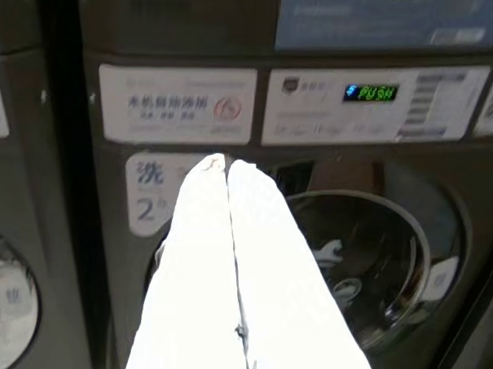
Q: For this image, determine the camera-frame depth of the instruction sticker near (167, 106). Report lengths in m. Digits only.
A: 0.691
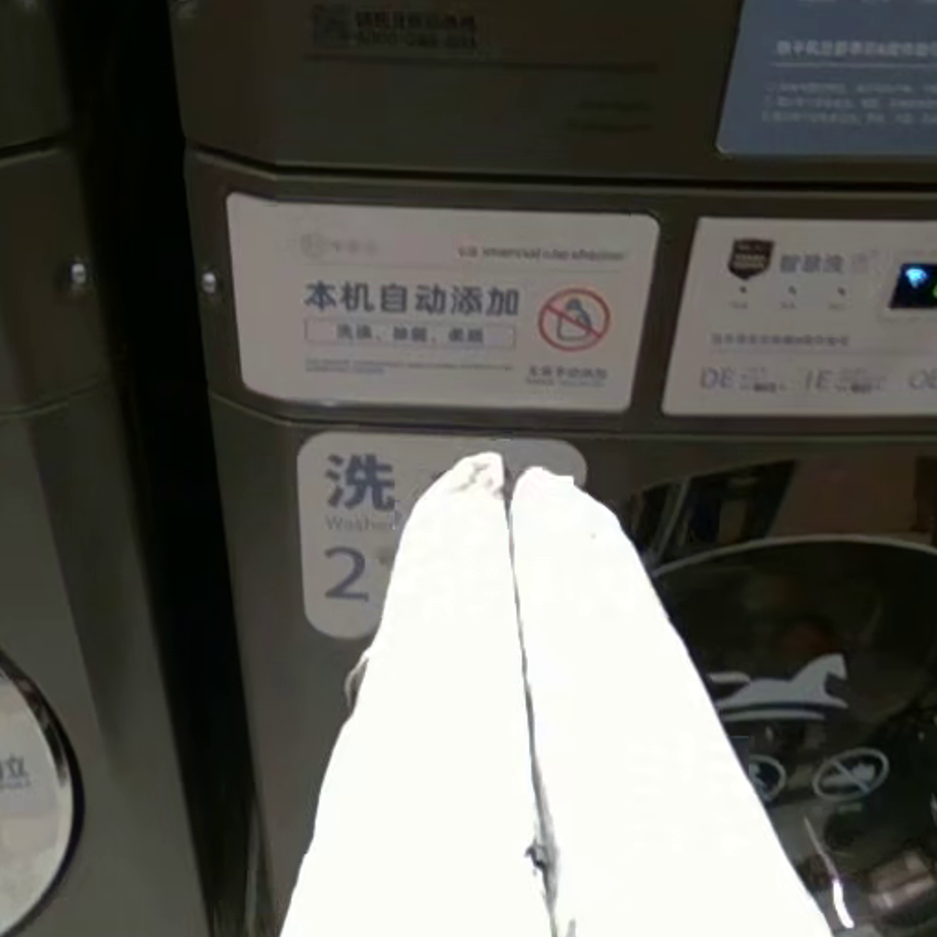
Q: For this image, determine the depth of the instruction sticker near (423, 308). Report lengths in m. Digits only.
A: 0.577
